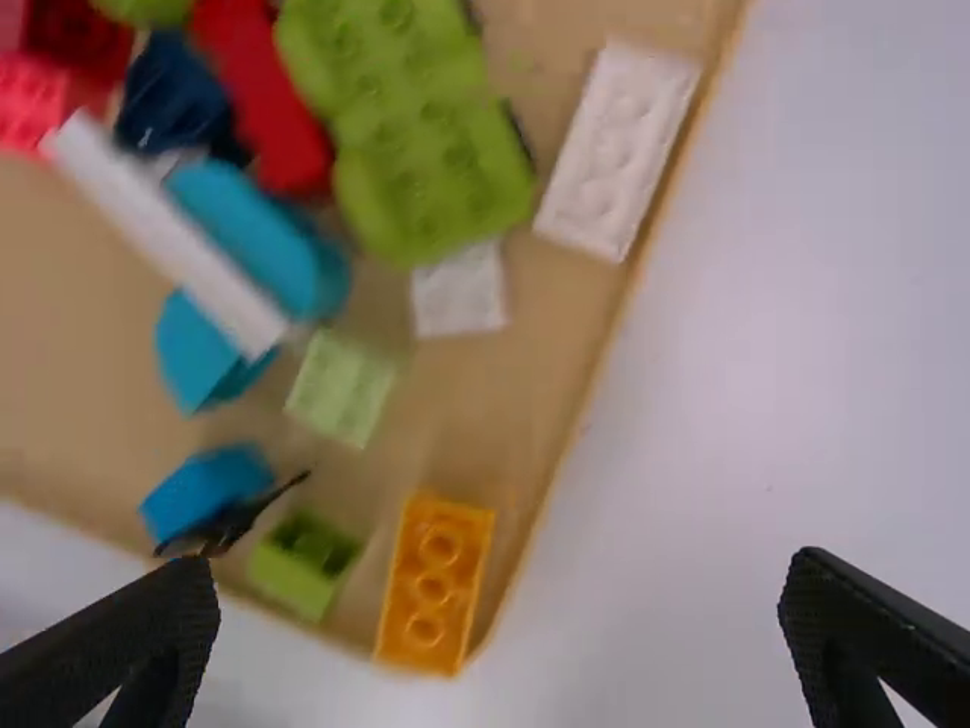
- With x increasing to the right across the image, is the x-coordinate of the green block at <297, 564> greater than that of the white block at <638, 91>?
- no
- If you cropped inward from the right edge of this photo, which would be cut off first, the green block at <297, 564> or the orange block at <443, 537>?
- the orange block
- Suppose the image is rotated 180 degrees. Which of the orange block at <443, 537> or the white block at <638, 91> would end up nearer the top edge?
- the orange block
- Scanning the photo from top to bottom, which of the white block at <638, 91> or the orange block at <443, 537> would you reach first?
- the white block
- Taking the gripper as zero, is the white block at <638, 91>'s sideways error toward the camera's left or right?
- right
